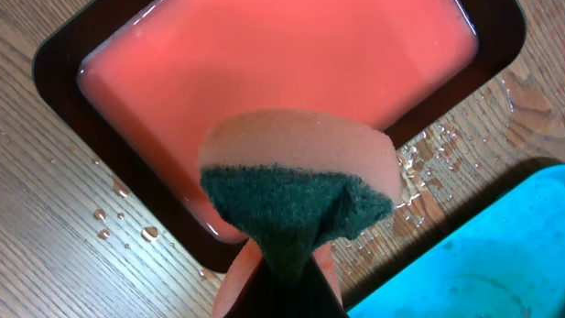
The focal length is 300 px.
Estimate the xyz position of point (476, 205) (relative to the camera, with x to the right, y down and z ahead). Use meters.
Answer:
(0.169, 0.041, 0.254)

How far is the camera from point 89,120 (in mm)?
197

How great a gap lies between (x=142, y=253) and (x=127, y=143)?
91mm

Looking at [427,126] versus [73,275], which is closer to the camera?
[427,126]

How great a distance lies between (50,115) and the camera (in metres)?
0.219

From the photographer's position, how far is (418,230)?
25.4 centimetres

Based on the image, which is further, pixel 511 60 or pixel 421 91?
pixel 421 91

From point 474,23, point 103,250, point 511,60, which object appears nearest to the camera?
point 511,60

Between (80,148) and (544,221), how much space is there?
1.281ft

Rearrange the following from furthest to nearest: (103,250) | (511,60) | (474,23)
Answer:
1. (103,250)
2. (474,23)
3. (511,60)

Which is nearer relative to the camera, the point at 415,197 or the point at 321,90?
the point at 321,90

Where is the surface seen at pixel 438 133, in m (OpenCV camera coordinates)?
(0.127, -0.021, 0.241)

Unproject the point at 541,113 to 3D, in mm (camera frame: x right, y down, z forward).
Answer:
(217, -38, 243)

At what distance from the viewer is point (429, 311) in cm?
26.5

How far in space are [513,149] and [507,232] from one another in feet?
0.239

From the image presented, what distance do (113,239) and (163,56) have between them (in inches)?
5.86

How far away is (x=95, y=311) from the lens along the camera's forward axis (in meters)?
0.247

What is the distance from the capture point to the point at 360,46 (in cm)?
21.8

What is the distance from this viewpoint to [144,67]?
210 millimetres

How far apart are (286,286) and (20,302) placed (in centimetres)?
28.5

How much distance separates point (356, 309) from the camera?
256 millimetres

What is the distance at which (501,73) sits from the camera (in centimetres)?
23.6

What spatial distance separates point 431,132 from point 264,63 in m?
0.145
